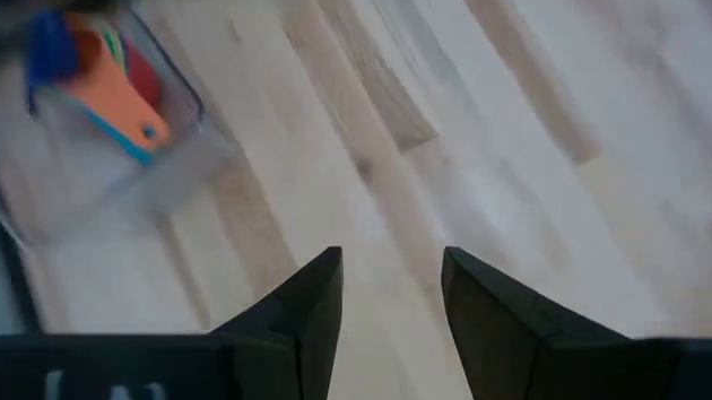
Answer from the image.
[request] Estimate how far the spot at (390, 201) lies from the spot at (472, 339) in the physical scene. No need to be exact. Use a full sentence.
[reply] The spot at (472, 339) and the spot at (390, 201) are 26 cm apart.
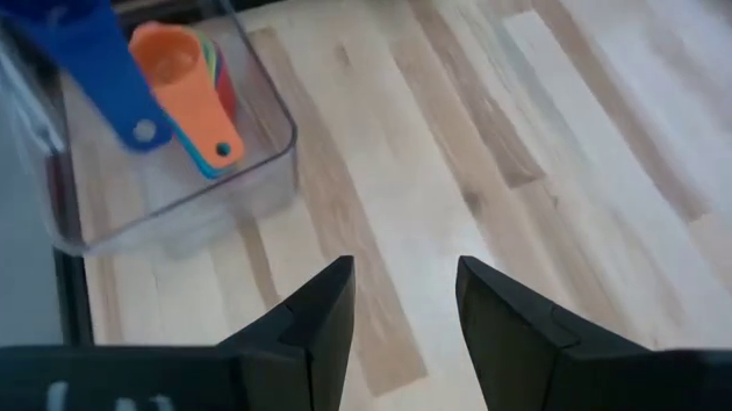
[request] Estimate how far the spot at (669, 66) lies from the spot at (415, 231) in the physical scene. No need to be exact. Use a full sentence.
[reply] The spot at (415, 231) and the spot at (669, 66) are 33 cm apart.
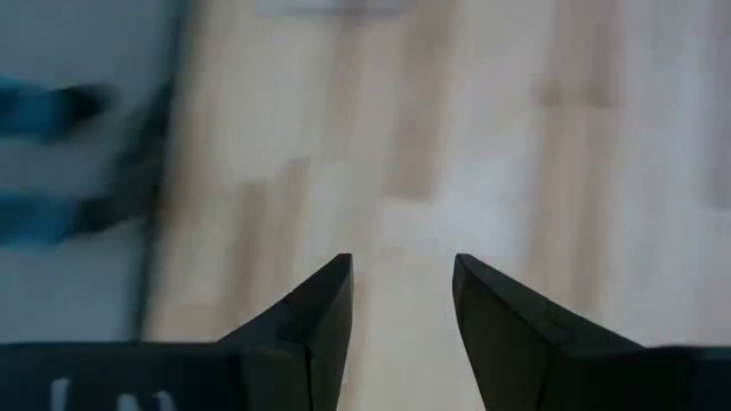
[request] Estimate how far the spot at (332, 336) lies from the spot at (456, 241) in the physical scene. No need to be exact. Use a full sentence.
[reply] The spot at (456, 241) and the spot at (332, 336) are 28 cm apart.
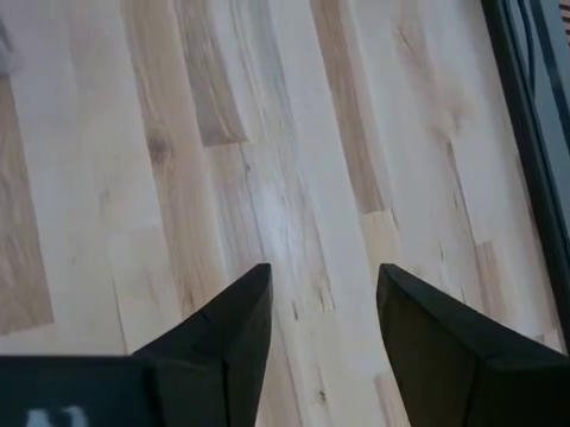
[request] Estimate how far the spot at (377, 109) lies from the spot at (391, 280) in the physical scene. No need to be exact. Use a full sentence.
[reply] The spot at (391, 280) and the spot at (377, 109) are 33 cm apart.
